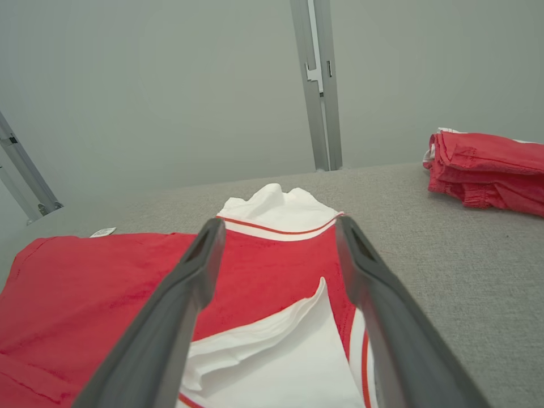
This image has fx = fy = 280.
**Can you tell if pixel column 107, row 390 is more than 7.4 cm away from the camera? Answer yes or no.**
no

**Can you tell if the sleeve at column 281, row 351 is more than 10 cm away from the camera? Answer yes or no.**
yes

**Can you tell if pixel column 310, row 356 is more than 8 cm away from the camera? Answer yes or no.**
yes

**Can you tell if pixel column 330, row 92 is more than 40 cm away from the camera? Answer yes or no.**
yes

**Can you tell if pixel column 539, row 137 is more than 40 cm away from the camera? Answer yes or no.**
yes

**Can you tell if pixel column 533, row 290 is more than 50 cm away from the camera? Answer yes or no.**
no

